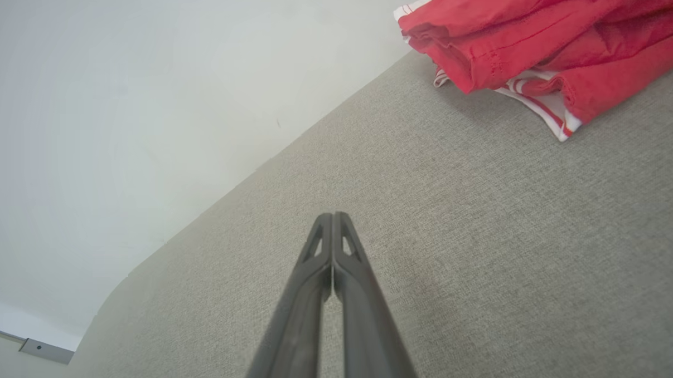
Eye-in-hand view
<question>Please tell me the depth of pixel x=595, y=215 as seen from the camera.
[A] 383 mm
[B] 224 mm
[C] 131 mm</question>
<answer>C</answer>
<question>Please tell me the depth of pixel x=185, y=364 as seen from the camera.
[A] 863 mm
[B] 455 mm
[C] 239 mm
[D] 1637 mm</question>
<answer>C</answer>
<question>Please tell me the depth of pixel x=626, y=185 as seen from the camera.
[A] 130 mm
[B] 20 mm
[C] 70 mm
[D] 37 mm</question>
<answer>A</answer>
